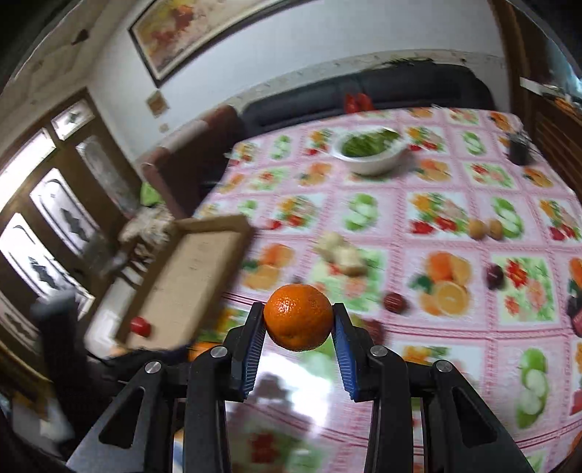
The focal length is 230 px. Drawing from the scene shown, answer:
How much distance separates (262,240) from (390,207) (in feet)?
0.717

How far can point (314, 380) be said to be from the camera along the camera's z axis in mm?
195

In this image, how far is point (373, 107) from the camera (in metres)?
1.147

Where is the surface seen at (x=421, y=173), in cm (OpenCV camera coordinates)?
(24.0, -12.1, 35.9)

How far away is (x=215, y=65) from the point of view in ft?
4.944

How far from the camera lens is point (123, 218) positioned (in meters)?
2.593

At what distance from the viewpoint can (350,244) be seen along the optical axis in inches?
12.23

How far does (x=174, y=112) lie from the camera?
1965mm

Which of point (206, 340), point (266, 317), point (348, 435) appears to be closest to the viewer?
point (266, 317)

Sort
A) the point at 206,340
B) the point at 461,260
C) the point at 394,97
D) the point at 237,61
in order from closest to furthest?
the point at 461,260
the point at 206,340
the point at 394,97
the point at 237,61

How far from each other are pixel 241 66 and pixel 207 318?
1991 millimetres

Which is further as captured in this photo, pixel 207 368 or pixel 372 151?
pixel 372 151

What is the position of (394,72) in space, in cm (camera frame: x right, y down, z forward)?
(64.8, -107.3, 105.6)

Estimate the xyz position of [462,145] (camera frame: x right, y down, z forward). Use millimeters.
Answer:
(376, -210, 364)

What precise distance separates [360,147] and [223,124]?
5.244ft

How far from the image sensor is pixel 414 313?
0.674 ft

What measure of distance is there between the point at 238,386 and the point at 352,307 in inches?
7.96

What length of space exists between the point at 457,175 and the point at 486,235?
15.0 cm

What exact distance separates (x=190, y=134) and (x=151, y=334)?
4.897ft

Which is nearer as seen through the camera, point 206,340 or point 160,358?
point 160,358

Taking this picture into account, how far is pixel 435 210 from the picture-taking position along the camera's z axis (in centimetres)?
29.0

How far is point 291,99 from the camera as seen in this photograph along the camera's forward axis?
55.16 inches

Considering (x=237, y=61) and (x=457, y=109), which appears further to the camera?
(x=237, y=61)
